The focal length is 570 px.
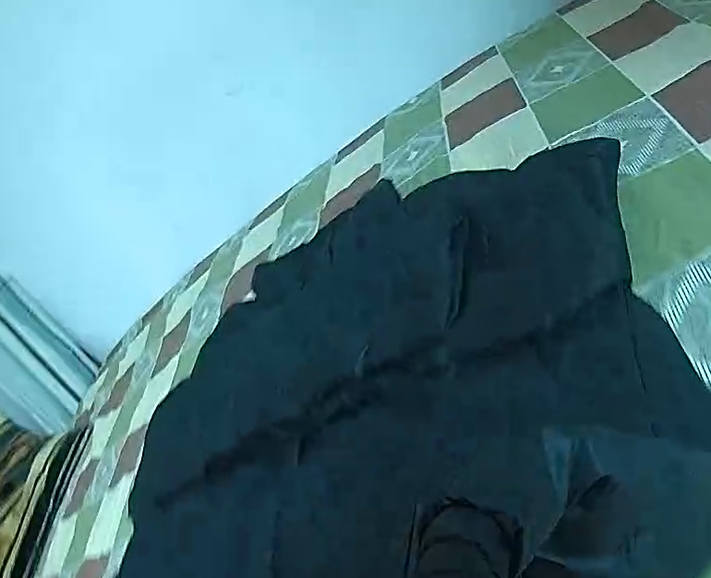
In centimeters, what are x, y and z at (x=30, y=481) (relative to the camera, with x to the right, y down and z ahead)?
(-59.2, 30.5, 84.5)

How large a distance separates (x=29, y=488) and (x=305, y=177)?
0.71 metres

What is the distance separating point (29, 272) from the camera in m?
1.14

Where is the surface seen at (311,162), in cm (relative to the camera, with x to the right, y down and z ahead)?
(-7.7, -21.3, 93.6)

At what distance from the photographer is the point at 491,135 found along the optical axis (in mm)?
520

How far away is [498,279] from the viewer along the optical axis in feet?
1.06

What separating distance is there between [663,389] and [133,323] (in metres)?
1.15

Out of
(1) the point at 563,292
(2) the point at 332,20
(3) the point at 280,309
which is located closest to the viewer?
(1) the point at 563,292

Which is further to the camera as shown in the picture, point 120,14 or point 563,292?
point 120,14

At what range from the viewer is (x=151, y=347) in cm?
86.7

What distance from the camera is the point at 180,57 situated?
0.85 meters

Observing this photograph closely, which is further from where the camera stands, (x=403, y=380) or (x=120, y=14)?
(x=120, y=14)

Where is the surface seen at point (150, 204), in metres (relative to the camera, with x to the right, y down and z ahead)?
(-0.386, -0.166, 1.013)

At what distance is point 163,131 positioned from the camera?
36.49 inches

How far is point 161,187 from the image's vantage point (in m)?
0.99

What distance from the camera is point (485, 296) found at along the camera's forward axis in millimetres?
321

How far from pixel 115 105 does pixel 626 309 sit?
92.3cm

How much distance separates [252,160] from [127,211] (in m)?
0.28

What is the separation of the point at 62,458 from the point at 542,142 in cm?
88.6

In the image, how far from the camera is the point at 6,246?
1097 millimetres

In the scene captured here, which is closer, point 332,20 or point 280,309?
point 280,309

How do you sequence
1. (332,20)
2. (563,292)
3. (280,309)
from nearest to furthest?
(563,292), (280,309), (332,20)
